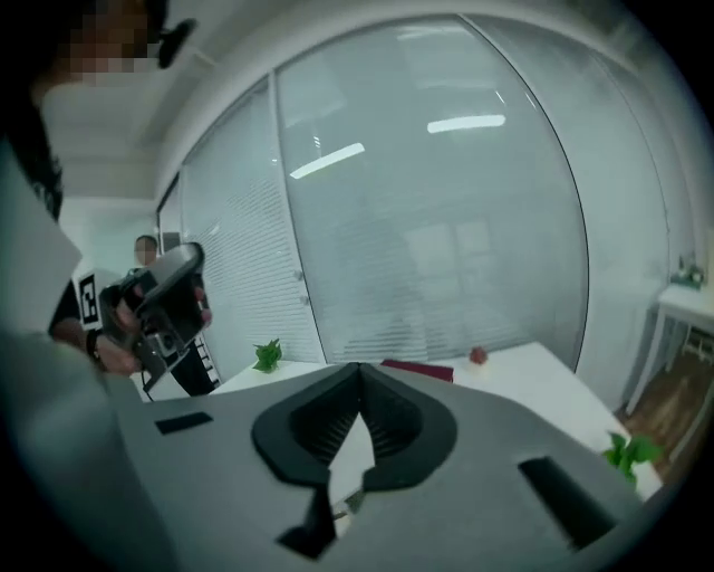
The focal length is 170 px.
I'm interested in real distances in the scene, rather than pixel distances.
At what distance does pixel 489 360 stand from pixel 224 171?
60.91 inches

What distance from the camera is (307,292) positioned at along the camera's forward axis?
0.638m

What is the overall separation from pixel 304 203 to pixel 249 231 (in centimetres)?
33.6

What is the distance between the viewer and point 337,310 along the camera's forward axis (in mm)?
619

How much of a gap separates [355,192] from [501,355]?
2.459ft

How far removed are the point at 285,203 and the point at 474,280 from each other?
29.62 inches

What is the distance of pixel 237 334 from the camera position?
85.2cm

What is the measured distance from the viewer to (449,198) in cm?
46.2

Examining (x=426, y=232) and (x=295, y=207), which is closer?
(x=426, y=232)

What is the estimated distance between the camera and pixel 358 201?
0.543 metres

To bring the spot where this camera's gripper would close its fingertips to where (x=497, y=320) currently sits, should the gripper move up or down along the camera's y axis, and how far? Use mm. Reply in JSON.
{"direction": "down", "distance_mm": 65}

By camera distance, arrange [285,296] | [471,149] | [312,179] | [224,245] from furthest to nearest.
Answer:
[224,245] > [285,296] > [312,179] > [471,149]

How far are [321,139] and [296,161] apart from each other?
13.9 cm

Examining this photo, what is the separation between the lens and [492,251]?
445 mm

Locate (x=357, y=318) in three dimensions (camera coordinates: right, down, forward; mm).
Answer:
(-2, 125, 599)

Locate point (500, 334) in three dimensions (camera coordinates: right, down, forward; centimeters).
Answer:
(48.2, 17.1, 45.9)

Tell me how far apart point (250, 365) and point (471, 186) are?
132.5 cm

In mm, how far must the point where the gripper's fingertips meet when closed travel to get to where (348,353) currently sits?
570

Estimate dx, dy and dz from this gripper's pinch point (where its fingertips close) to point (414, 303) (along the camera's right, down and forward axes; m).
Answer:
(0.191, 0.009, 0.425)

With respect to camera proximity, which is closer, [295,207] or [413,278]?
[413,278]

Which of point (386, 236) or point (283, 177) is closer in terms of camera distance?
point (386, 236)

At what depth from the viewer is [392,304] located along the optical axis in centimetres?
55.4

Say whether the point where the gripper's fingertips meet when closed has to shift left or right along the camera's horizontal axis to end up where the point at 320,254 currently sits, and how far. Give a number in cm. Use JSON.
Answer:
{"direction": "left", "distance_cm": 13.1}

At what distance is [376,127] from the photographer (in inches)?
19.01

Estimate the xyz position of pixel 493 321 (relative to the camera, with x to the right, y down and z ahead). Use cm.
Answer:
(44.8, 12.2, 46.3)

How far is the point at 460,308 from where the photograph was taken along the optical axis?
49.2 centimetres

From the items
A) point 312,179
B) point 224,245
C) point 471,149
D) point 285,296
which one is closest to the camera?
point 471,149
